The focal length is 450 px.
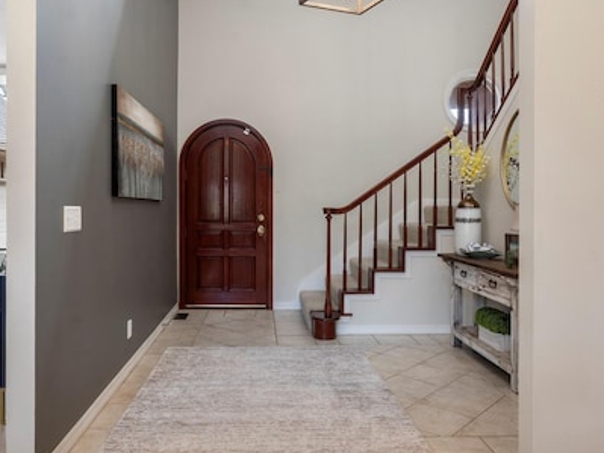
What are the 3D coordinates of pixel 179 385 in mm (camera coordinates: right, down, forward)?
(-802, 1026, 2878)

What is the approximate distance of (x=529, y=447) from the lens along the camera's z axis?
199 centimetres

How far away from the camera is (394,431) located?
239 centimetres

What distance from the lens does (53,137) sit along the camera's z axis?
1.88 meters

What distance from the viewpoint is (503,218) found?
3.83m

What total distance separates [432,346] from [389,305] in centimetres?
52

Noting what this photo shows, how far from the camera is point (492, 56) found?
4000 millimetres

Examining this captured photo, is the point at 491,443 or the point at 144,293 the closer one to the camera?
the point at 491,443

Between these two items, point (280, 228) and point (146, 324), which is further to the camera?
point (280, 228)

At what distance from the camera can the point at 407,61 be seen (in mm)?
5285

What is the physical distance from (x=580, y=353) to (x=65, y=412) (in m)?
2.30

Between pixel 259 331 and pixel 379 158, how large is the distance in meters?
2.44

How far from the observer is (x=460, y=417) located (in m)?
2.62

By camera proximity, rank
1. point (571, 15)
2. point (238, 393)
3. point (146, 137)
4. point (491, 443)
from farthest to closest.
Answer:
point (146, 137), point (238, 393), point (491, 443), point (571, 15)

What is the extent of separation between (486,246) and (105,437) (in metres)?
2.97

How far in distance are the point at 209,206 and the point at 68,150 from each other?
10.2ft

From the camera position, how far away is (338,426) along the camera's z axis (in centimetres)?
241

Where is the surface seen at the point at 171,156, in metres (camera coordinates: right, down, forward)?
(-1.43, -0.76, 4.75)

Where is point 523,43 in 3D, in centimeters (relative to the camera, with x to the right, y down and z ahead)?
(95, -79, 198)

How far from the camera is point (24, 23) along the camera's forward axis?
167 centimetres

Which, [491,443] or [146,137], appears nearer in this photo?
[491,443]

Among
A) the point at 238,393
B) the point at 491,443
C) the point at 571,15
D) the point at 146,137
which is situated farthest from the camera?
the point at 146,137

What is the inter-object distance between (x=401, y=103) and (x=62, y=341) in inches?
175
